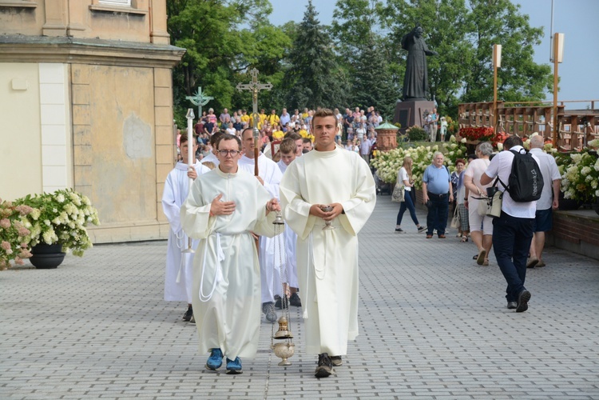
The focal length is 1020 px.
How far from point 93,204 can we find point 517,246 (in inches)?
413

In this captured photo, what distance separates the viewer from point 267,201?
8352 mm

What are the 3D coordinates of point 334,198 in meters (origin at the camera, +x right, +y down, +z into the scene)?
(0.28, -0.02, 8.18)

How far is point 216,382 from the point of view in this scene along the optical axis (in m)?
7.76

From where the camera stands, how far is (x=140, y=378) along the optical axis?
792 centimetres

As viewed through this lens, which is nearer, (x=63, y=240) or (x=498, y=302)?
(x=498, y=302)

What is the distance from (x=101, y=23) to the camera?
65.7 feet

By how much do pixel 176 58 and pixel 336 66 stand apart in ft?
172

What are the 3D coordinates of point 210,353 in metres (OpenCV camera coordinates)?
(-0.72, 1.23, 8.24)

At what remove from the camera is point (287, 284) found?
37.0 ft

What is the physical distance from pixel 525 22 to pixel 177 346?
72.7 meters

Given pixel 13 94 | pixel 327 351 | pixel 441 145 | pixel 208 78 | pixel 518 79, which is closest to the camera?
pixel 327 351

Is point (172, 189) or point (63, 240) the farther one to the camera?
point (63, 240)

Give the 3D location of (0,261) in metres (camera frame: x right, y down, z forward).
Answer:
(-3.93, 0.80, 13.41)

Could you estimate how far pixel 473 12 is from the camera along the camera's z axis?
78.9 metres

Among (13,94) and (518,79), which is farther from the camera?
(518,79)

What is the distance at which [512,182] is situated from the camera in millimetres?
11414

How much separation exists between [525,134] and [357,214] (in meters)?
20.0

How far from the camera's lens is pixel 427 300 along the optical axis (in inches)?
482

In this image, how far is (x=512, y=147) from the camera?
12.0 m

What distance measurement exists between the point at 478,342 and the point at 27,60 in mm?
12684

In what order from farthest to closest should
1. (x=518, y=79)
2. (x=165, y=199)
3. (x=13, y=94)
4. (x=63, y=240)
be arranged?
(x=518, y=79) > (x=13, y=94) > (x=63, y=240) > (x=165, y=199)

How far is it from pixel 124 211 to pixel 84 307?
8.39m
